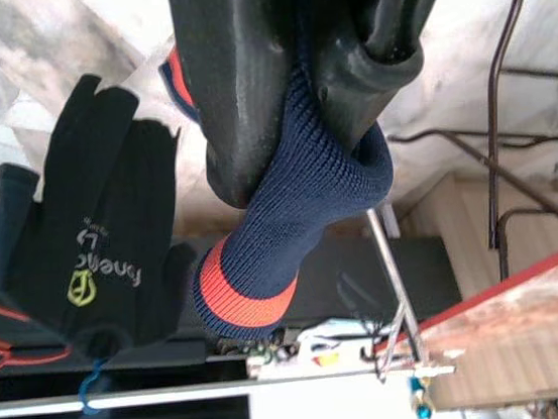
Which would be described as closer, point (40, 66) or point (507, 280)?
point (507, 280)

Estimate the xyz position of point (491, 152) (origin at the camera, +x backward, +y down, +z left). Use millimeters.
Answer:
(-1004, -140, -529)

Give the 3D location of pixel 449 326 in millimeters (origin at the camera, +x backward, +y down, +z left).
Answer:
(-800, 236, -343)

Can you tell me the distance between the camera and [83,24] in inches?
36.74

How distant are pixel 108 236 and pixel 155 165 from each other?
0.840 feet

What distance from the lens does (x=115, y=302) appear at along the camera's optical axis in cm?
71.8

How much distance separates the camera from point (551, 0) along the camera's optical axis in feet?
3.359

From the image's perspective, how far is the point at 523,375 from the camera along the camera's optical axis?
4.197ft

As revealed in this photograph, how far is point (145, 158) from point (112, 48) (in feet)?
1.005

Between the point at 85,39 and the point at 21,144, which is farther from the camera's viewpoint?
the point at 21,144

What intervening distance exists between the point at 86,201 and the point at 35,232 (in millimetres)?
113

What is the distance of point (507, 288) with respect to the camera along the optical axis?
66.2 centimetres

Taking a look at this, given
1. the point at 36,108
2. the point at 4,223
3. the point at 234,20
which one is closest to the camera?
the point at 234,20

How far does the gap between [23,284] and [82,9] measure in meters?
0.656

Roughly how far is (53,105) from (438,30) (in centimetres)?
107.5

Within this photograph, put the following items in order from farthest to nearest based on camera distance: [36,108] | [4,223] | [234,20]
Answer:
1. [36,108]
2. [4,223]
3. [234,20]

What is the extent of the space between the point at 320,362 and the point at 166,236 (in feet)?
3.415

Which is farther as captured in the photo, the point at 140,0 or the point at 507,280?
the point at 140,0

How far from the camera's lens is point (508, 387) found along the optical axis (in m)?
1.333

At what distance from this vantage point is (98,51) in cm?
99.7

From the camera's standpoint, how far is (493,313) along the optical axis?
0.712 meters

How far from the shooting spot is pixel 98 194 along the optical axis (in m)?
0.750

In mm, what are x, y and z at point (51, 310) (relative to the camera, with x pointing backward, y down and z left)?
(-603, 157, 352)
